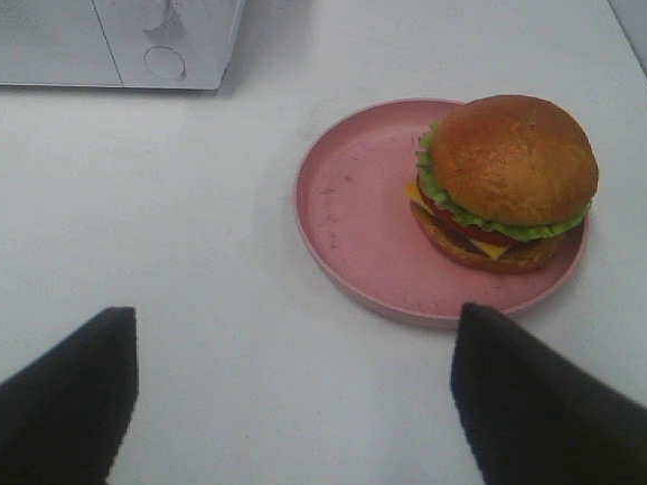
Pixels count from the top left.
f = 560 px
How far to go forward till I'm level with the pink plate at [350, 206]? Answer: The pink plate at [350, 206]: 31.0 centimeters.
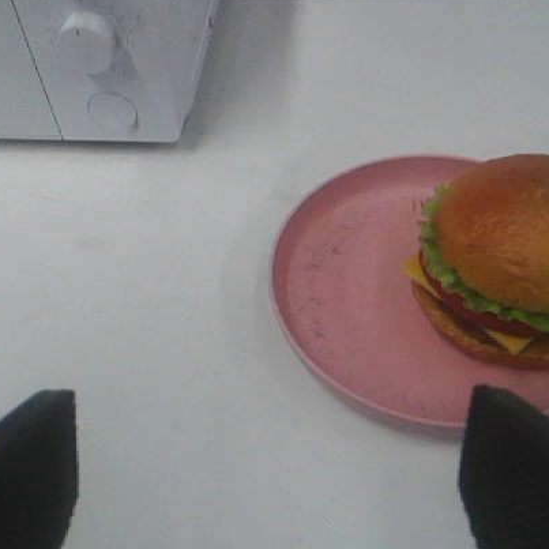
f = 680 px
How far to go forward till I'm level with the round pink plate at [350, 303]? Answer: The round pink plate at [350, 303]: 29.3 centimeters.
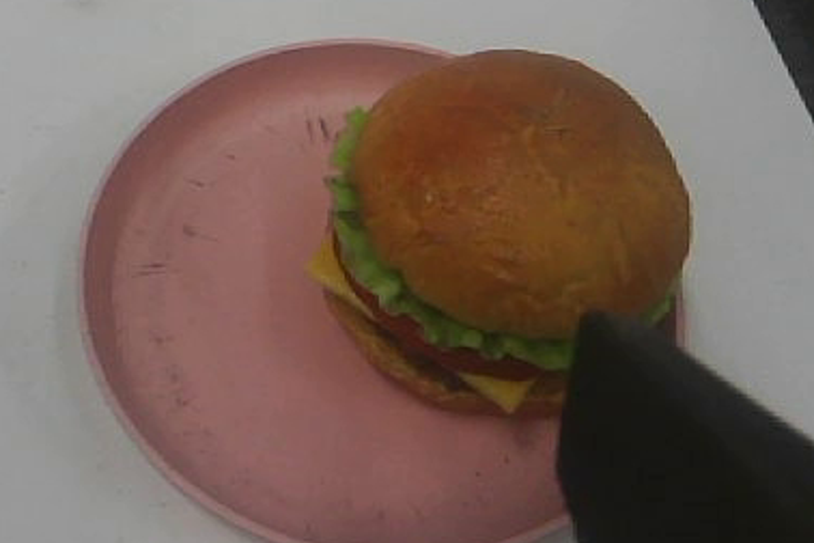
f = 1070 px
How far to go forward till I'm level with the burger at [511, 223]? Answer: The burger at [511, 223]: 16.5 centimeters.
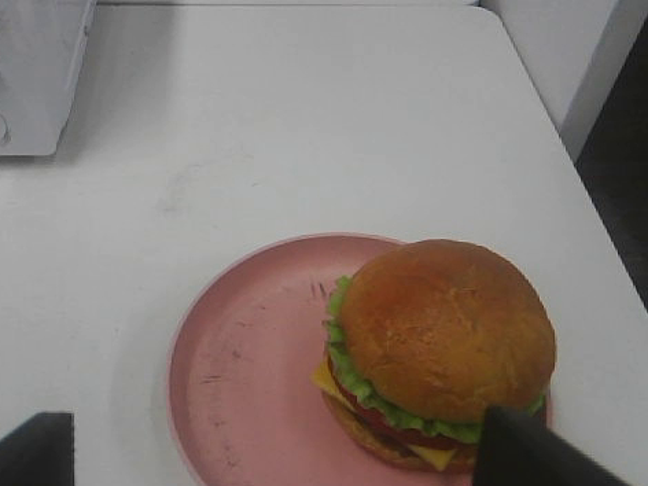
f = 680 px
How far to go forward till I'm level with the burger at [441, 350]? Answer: The burger at [441, 350]: 16.5 centimeters.
